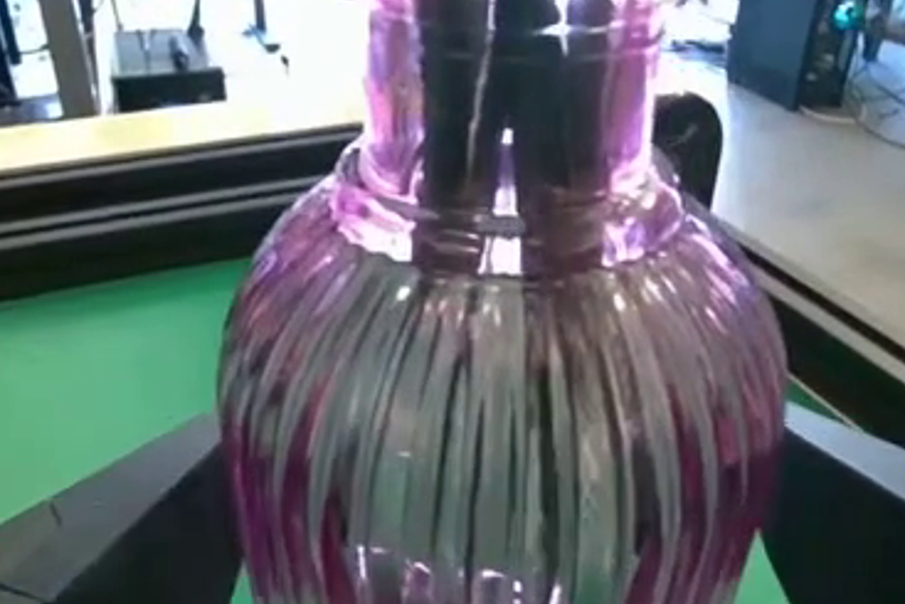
In the tool frame, the up-or-down offset from the tool line to the pink vase is 24 mm up.
The lateral offset of the pink vase from the gripper fingertips is 5 mm to the left.
